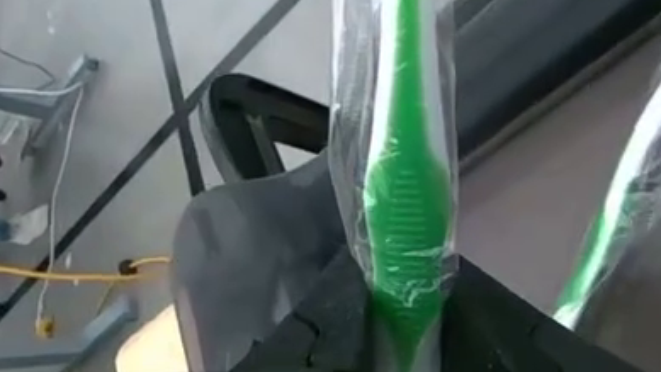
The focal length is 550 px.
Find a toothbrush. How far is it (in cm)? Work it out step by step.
Position in the image: (408, 201)
Opposite edges: (366, 164), (449, 164)
Size in pixels = 449 − 366 = 83 px
True size ≈ 1.2 cm
Depth = focal length × true size / size in pixels = 550 × 1.2 / 83 = 8.0 cm
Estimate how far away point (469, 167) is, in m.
0.192
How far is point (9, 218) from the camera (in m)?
2.682
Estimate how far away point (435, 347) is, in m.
0.087
